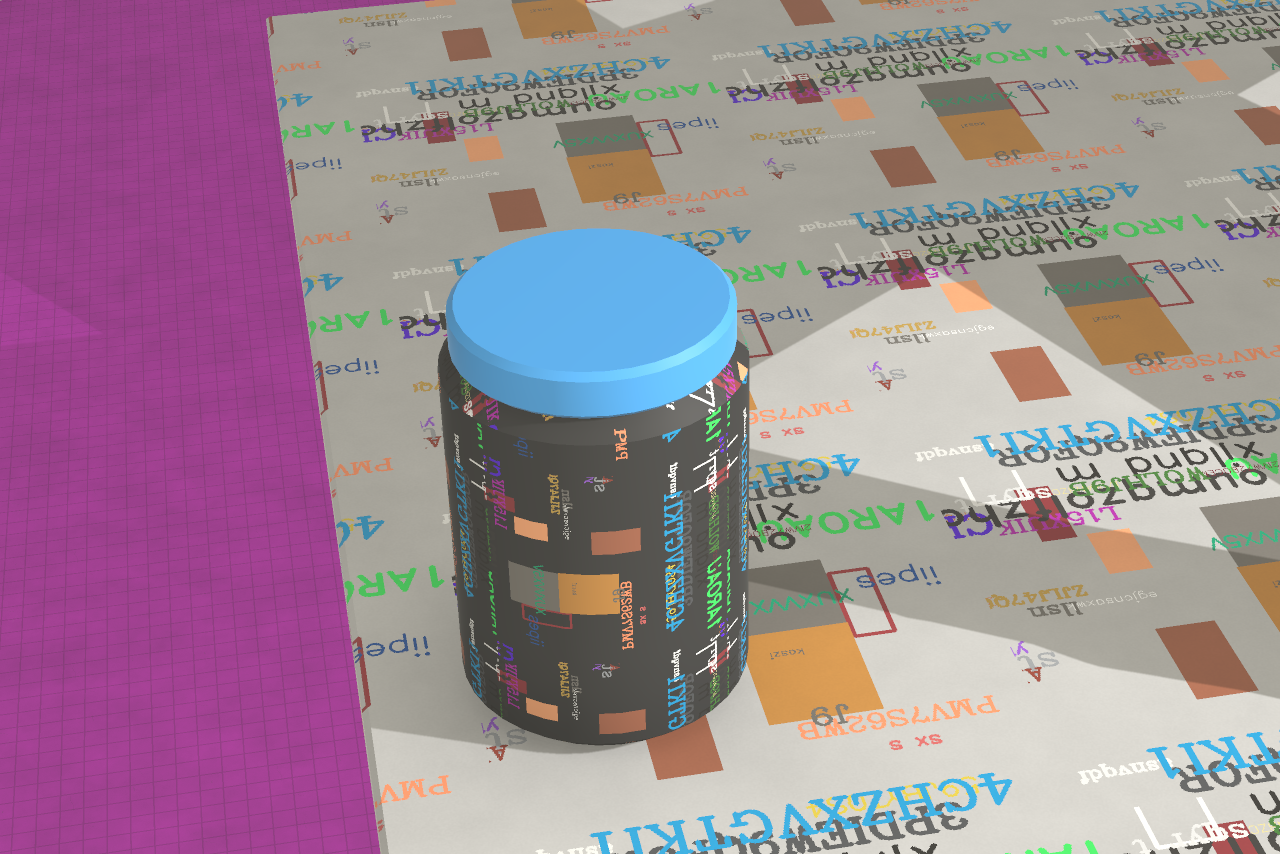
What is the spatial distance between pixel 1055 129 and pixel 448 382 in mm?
453

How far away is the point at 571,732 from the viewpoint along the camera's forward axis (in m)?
0.68

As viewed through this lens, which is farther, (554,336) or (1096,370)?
(1096,370)

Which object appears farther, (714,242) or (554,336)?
(714,242)

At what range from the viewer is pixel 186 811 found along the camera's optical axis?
1.98 meters

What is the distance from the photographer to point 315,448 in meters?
2.43

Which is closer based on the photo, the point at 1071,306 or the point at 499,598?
the point at 499,598

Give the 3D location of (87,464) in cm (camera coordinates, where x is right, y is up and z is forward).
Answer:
(-57.8, -3.9, 241.1)

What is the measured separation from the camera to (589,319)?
635mm

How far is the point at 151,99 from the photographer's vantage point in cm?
312.3

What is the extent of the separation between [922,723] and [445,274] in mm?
317

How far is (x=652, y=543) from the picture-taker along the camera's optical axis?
0.64 m

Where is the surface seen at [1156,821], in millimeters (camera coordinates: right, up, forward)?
(147, -113, 657)

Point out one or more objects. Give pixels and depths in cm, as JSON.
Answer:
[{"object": "jar", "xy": [598, 483], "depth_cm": 62.7}]

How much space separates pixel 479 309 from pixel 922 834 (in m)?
0.20

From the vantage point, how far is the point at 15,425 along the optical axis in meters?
2.47

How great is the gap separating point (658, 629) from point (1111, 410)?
24.5 centimetres

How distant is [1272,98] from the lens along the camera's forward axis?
3.389 feet
